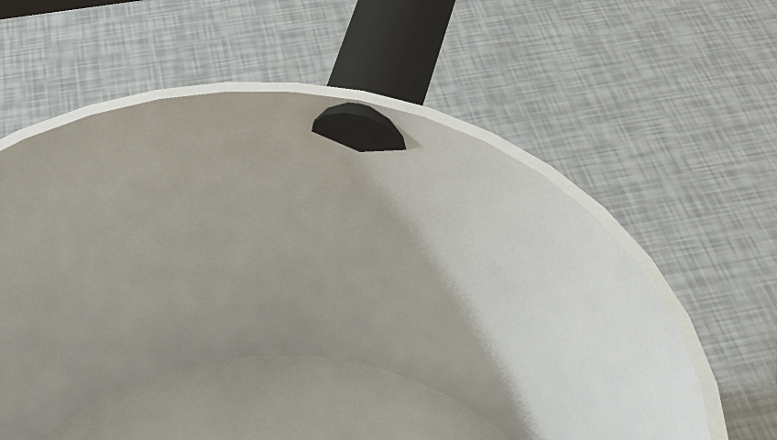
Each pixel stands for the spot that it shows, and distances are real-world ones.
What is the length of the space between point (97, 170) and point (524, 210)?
9.2cm

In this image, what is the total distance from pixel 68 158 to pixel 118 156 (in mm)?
11

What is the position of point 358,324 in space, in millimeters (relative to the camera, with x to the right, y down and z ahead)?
(-8, 26, 327)

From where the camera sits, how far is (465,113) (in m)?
0.408

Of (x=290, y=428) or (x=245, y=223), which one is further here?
(x=290, y=428)

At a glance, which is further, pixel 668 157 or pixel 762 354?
pixel 668 157

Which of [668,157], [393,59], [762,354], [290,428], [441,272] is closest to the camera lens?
[393,59]

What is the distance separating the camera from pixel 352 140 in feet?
0.919

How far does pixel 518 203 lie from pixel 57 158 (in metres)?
0.097

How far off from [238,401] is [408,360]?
4.5 centimetres

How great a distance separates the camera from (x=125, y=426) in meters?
0.325

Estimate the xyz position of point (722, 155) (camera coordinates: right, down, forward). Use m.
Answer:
(0.102, -0.020, 0.396)

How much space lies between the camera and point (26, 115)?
0.406m

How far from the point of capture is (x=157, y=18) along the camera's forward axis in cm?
43.9

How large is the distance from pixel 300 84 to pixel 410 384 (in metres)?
0.095

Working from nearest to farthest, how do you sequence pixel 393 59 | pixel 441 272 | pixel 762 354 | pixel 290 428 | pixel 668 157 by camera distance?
pixel 393 59 → pixel 441 272 → pixel 290 428 → pixel 762 354 → pixel 668 157

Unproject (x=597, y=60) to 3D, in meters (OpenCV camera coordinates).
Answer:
(0.069, -0.053, 0.425)

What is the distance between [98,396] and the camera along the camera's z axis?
0.329 m

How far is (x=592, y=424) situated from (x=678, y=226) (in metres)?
0.110

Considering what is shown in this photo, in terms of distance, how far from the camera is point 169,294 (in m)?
0.316

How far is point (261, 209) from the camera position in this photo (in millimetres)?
300

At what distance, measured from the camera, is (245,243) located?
0.309m

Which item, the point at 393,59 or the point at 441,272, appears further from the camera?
the point at 441,272
